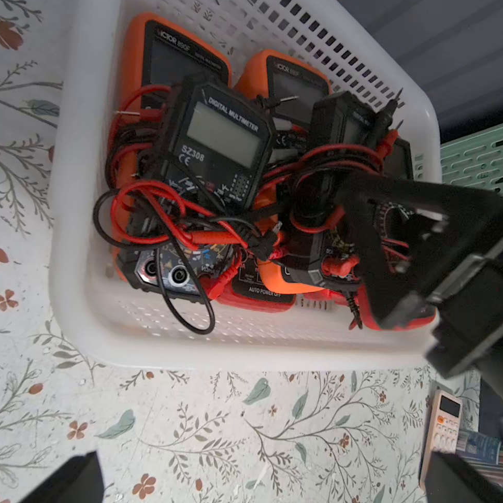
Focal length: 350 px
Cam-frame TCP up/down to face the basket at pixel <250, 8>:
Up.
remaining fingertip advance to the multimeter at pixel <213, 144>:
15cm.
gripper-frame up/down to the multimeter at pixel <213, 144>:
Up by 6cm.
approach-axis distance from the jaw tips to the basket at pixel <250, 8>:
26cm.
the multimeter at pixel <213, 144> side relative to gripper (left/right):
Left.
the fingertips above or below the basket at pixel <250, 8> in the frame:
Below.
